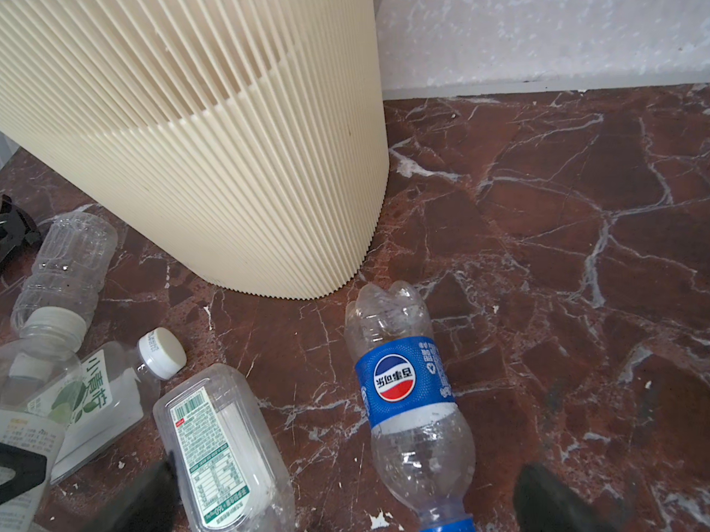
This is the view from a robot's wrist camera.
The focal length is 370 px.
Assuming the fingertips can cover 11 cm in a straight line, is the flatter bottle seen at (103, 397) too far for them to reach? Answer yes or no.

Yes.

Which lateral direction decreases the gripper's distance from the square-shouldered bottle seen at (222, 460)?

left

